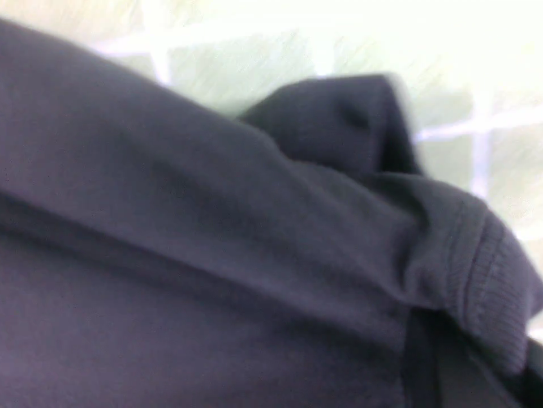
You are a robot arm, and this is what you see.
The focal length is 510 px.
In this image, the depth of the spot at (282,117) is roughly 5.9 inches.
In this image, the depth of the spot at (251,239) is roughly 5.8 inches.
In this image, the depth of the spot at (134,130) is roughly 5.8 inches.
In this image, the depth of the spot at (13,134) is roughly 5.7 inches.
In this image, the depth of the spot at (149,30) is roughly 5.8 inches.
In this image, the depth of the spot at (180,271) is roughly 6.2 inches.
